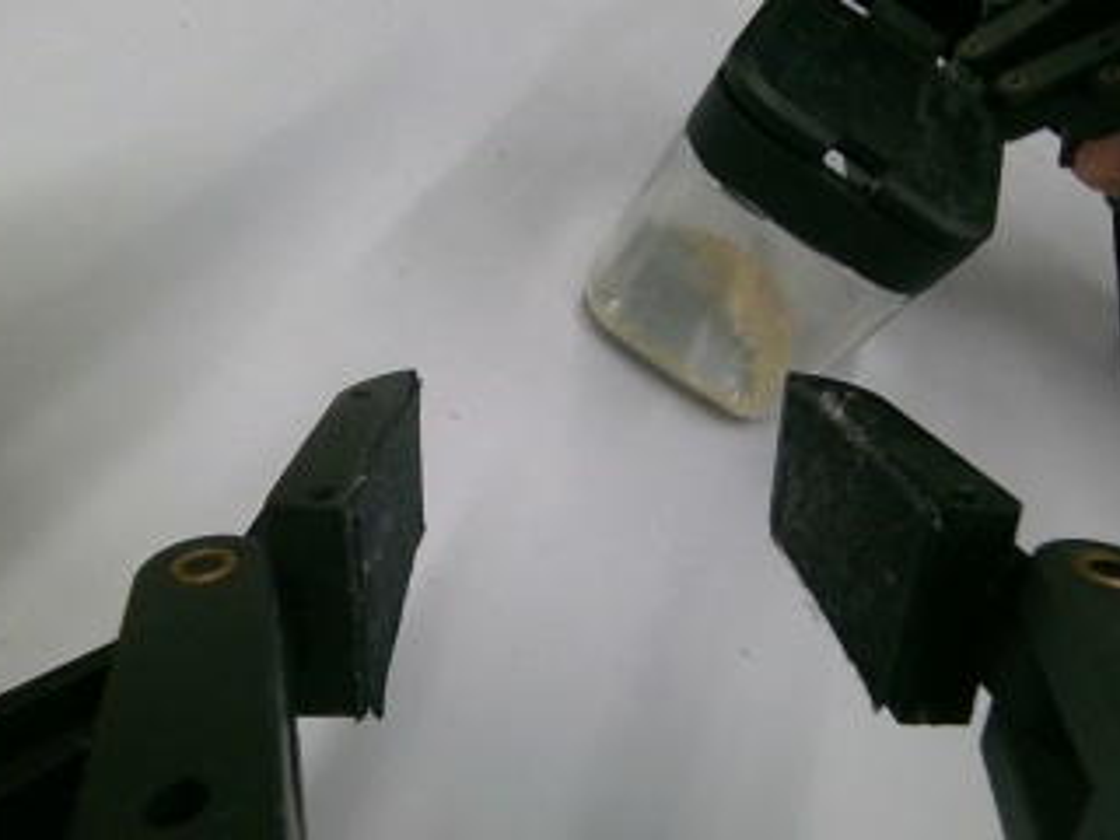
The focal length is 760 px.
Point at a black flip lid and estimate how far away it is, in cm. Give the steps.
Position in the image: (820, 89)
Endpoints: (730, 56), (988, 237)
Apparent size = √((988 - 730)² + (237 - 56)²) = 315 px
Physical size ≈ 7.2 cm
Depth = focal length · physical size / apparent size = 760 · 7.2 / 315 = 17.4 cm
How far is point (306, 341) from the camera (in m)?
0.20
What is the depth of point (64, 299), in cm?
17.8
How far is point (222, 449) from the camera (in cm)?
17.4
